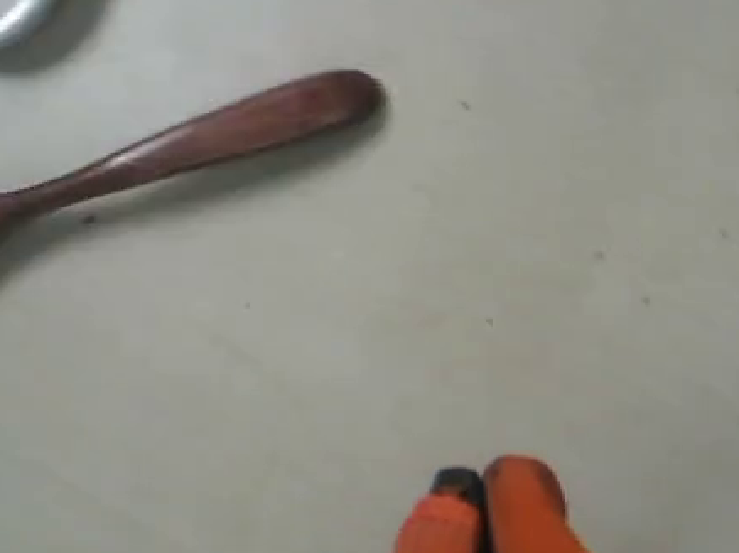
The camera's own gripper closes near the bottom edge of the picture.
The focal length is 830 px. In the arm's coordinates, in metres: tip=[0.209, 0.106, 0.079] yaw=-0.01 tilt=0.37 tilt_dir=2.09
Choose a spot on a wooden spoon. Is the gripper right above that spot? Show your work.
Wooden spoon: at (297, 110)
Spot straight below the gripper: (545, 429)
Gap right in the image ≈ -0.064 m
Gap up in the image ≈ 0.078 m
Image right, in the arm's axes = (cos(yaw), sin(yaw)) = (cos(-0.01), sin(-0.01)) = (1.000, -0.010)
Image up, in the arm's axes = (-sin(yaw), cos(yaw)) = (0.010, 1.000)
Move = gap right * image right + gap up * image up = -0.064 * (1.000, -0.010) + 0.078 * (0.010, 1.000) = (-0.063, 0.079) m
Goal = tip + move = (0.209, 0.106) + (-0.063, 0.079) = (0.146, 0.185) m
Distance to move = sqrt((-0.063)^2 + 0.079^2) = 0.101 m
Lined up (within 0.02 m)? 0.101 >= 0.02, so no
